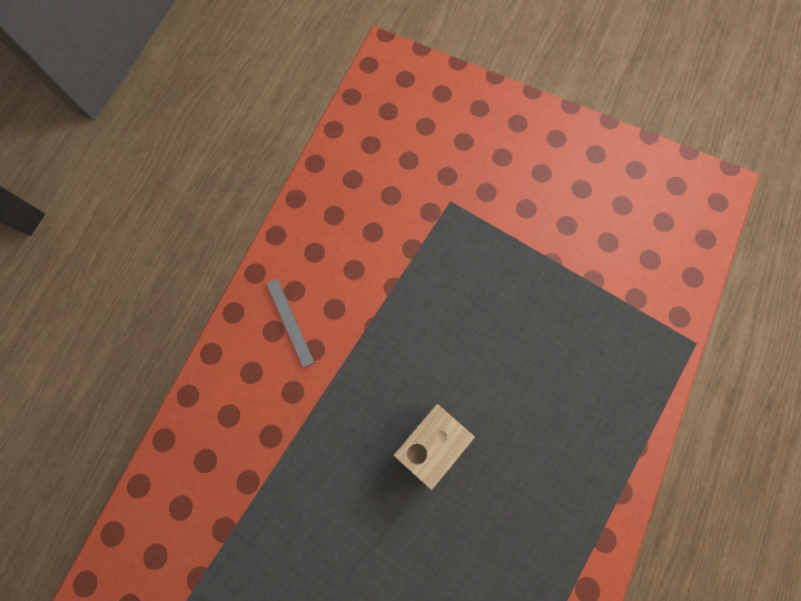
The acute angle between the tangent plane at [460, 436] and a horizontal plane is 0 degrees.
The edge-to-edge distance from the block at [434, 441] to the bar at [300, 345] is 131 mm.
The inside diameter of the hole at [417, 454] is 19 mm.
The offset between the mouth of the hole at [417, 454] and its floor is 19 mm.
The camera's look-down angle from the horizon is 76 degrees.
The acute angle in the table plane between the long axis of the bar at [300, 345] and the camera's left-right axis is 64 degrees.
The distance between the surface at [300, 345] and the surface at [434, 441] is 187 mm.
